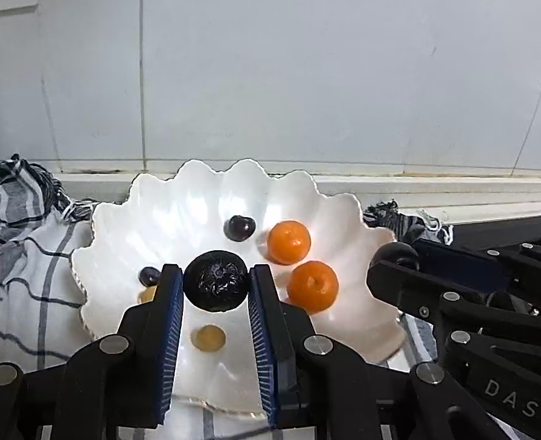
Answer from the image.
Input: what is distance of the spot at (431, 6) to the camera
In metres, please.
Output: 0.346
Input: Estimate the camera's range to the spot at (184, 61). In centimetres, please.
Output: 33.9
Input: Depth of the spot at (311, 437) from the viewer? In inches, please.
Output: 9.8
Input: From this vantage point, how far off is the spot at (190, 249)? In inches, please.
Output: 14.6
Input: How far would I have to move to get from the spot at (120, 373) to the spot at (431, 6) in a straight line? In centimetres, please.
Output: 44.4
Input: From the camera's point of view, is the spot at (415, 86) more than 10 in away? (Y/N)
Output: Y
